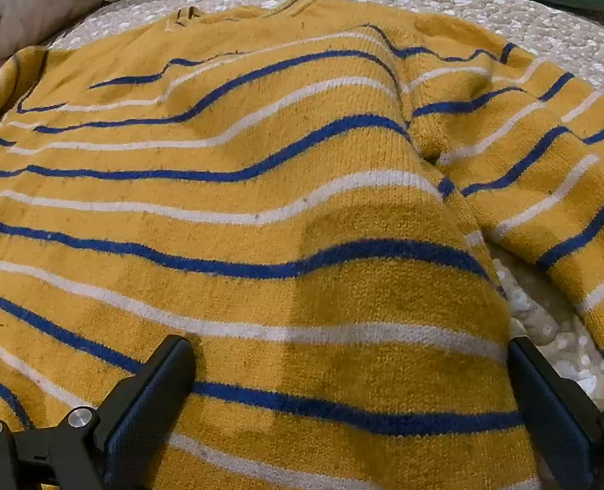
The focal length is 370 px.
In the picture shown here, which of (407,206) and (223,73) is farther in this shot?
(223,73)

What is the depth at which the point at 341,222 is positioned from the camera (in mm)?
95

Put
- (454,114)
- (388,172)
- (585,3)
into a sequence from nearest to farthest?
(388,172) < (454,114) < (585,3)

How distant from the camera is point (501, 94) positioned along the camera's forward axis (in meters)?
0.14

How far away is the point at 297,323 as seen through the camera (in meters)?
0.09

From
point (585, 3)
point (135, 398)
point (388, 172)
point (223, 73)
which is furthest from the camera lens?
point (585, 3)

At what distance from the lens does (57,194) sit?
0.15 meters

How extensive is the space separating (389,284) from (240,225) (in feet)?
0.19

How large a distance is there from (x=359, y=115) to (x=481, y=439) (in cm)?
9.8

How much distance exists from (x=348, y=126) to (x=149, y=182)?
0.09 metres

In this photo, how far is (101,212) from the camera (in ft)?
0.45

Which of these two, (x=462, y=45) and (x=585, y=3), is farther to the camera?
(x=585, y=3)

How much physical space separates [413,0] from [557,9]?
0.19 meters

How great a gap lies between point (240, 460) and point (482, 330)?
0.07m

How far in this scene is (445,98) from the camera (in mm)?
133

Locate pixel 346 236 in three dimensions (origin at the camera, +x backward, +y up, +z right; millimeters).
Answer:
(-91, 2, 11)

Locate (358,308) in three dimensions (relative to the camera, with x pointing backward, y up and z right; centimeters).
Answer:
(-8.1, -1.4, 1.3)

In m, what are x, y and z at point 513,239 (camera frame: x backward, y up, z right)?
(-0.105, 0.002, 0.068)

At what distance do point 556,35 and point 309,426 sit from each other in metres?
0.35

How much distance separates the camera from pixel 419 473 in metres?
0.06

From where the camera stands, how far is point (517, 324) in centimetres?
9.7

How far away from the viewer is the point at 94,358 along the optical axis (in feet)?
0.33
